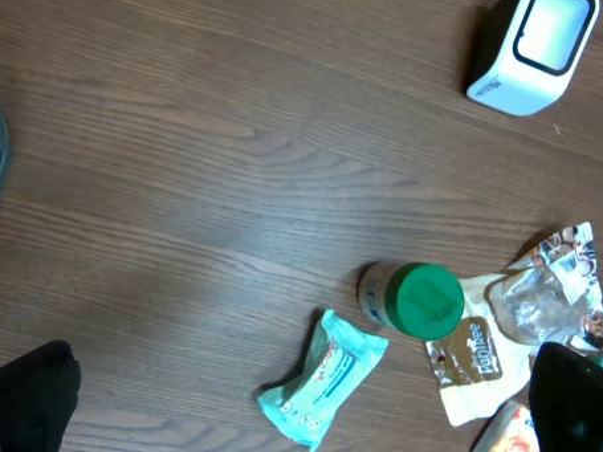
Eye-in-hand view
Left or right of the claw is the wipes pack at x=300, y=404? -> Right
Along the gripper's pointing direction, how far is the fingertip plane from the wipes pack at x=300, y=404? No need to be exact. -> 201 millimetres
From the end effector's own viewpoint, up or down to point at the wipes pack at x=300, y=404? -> Down
